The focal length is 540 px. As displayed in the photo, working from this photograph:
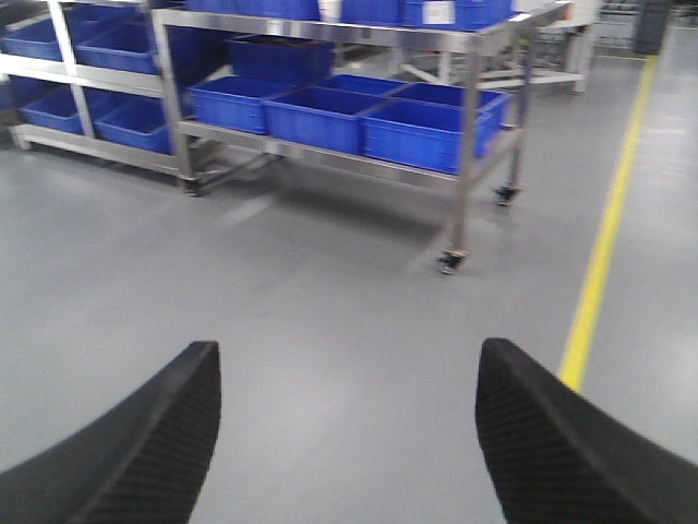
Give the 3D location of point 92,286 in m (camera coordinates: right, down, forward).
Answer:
(-0.974, 0.161, 2.073)

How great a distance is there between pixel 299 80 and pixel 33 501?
270.3cm

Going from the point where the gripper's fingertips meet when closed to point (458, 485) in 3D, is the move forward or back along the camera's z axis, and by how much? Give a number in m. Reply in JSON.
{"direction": "forward", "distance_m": 1.192}

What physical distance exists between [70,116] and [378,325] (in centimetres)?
249.6

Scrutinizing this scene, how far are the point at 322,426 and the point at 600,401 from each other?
799mm

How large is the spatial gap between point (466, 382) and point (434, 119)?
116.0 centimetres

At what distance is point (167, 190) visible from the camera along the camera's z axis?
9.387 ft

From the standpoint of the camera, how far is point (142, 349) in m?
1.75

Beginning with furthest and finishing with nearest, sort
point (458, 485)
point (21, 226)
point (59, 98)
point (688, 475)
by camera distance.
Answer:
point (59, 98), point (21, 226), point (458, 485), point (688, 475)

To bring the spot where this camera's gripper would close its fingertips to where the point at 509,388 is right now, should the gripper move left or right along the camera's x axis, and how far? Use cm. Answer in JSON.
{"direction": "right", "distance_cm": 3.0}

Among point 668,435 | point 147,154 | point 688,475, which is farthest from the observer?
point 147,154

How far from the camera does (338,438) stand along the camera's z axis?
4.700 ft

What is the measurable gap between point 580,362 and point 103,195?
235.0 cm

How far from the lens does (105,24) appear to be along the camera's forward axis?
2.94 meters

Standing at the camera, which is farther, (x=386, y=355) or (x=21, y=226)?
(x=21, y=226)

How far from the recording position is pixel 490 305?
6.429 feet

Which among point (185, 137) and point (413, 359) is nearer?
point (413, 359)

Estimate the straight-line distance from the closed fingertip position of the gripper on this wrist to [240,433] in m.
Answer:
1.44

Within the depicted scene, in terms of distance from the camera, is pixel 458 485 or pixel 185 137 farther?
pixel 185 137

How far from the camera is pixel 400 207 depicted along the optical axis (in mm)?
2675

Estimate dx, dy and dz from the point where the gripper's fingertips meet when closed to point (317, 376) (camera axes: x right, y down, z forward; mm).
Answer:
(-90, 370, 1517)

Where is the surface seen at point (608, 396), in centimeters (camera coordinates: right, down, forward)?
(75.4, 44.2, 157.3)

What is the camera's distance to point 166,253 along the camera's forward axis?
228.5cm

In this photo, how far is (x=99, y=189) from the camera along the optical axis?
9.424 feet

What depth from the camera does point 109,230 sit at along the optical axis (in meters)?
2.46

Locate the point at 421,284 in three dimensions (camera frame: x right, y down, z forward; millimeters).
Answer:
(285, 154, 2077)

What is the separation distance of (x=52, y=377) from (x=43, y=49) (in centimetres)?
210.4
